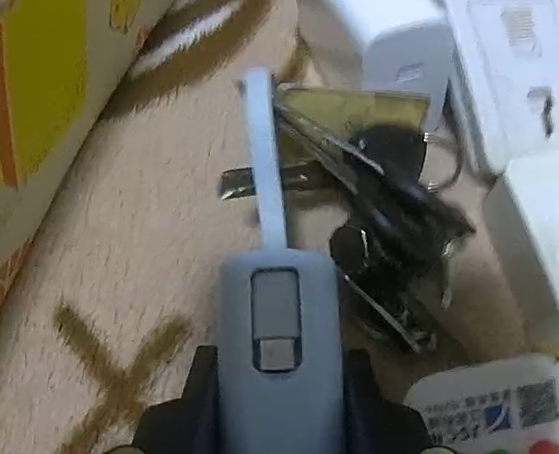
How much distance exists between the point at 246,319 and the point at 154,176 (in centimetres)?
7.2

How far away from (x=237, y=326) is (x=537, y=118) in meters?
0.106

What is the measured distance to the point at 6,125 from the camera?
12.3cm

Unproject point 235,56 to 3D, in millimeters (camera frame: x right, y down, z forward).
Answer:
(-17, -64, 184)

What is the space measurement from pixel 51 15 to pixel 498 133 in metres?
0.132

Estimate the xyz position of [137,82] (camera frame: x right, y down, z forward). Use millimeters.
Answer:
(-53, -54, 181)

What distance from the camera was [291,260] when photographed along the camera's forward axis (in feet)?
0.357

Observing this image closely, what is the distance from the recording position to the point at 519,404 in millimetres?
101

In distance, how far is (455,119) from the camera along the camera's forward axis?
0.162 metres

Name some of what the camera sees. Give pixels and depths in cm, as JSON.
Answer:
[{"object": "remote", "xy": [511, 428], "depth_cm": 9.9}]

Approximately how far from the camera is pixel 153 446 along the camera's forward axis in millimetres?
81

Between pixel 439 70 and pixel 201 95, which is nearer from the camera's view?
pixel 439 70

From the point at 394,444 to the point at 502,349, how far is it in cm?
5.8

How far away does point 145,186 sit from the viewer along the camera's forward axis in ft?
0.515

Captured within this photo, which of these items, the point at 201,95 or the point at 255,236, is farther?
the point at 201,95

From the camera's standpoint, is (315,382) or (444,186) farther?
(444,186)

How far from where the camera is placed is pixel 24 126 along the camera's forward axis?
0.131 m

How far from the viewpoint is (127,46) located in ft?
0.576
